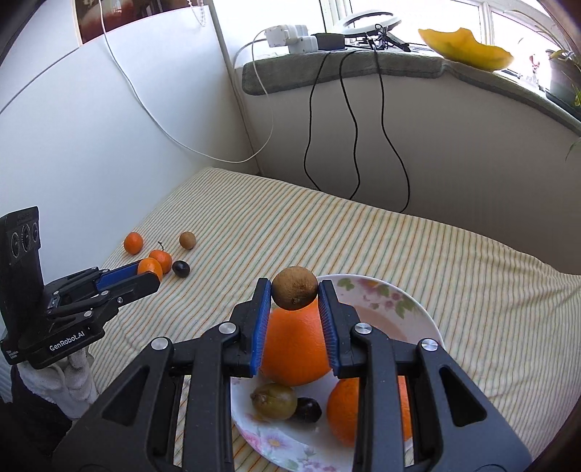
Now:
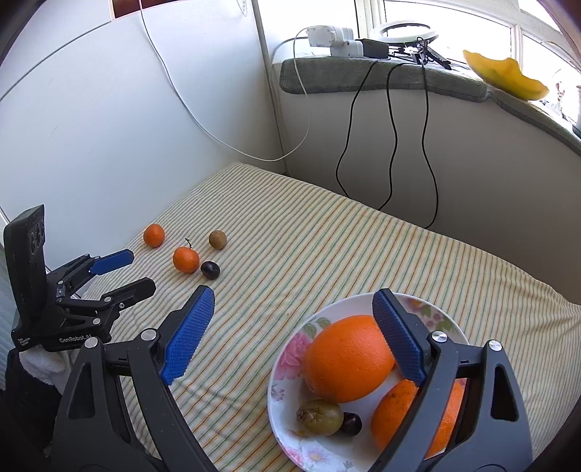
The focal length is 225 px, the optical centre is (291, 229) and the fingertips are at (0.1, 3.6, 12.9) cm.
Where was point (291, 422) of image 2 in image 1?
[247, 405]
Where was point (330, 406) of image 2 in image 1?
[283, 389]
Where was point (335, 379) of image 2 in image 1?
[285, 362]
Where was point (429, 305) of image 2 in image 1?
[387, 285]
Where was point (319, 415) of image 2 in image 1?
[270, 398]
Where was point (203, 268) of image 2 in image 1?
[174, 267]
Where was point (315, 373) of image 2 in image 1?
[264, 357]
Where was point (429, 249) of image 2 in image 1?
[391, 230]
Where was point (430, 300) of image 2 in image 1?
[393, 280]
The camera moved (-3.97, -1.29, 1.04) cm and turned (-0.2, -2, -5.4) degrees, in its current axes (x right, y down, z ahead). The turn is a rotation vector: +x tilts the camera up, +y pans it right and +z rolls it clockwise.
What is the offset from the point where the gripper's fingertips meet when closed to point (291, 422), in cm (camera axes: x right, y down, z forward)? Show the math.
Match in image 1: (247, 405)
Lens distortion: too large to triangulate
Estimated depth: about 12.1 cm
Right of the camera: about 0.1 cm
Down from the camera: about 14.3 cm
From the fingertips = (right, down, depth) - fingertips = (0.1, 14.3, 12.1) - (0.1, 3.6, 12.9) = (0.0, 10.7, -0.8) cm
Between the fingers? no
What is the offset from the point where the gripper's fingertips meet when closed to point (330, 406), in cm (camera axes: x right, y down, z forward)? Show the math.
Match in image 1: (283, 389)
Lens distortion: too large to triangulate
Estimated depth: about 11.7 cm
Right of the camera: about 2.7 cm
Down from the camera: about 12.2 cm
From the fingertips = (right, down, depth) - fingertips = (2.7, 12.2, 11.7) - (0.1, 3.6, 12.9) = (2.6, 8.6, -1.2) cm
Between the fingers? no
